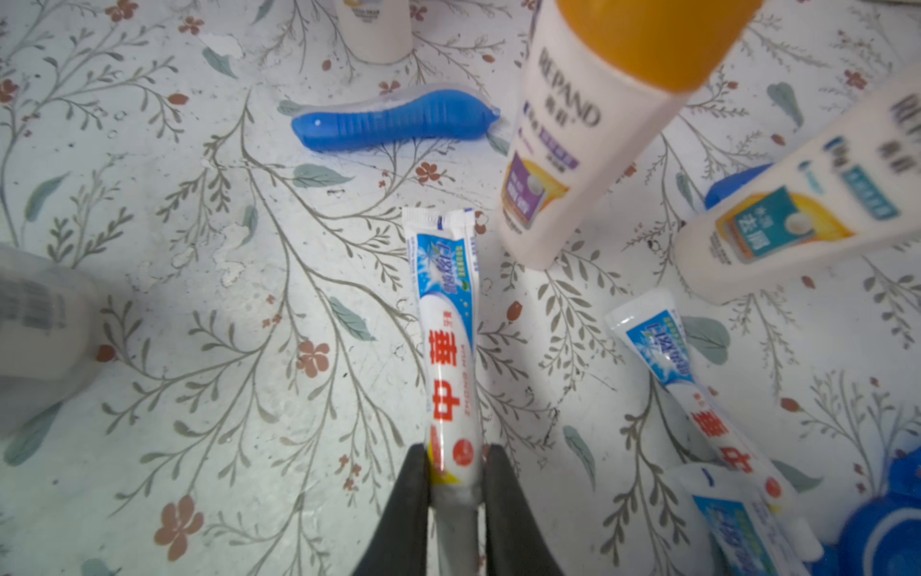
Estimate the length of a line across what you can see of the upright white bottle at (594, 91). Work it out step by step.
Actual size ≈ 3.9 cm
Edges: (531, 37), (651, 140)
Size in pixels = sqrt((651 - 531)^2 + (140 - 37)^2) = 158 px
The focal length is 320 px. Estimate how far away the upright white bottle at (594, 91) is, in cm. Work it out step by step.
Distance = focal length * actual size / size in pixels = 320 * 3.9 / 158 = 7.9 cm
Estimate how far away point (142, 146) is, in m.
0.174
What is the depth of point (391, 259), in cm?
16.0
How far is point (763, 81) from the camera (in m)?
0.203
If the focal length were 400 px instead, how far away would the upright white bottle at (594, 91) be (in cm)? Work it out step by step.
Distance = focal length * actual size / size in pixels = 400 * 3.9 / 158 = 9.9 cm
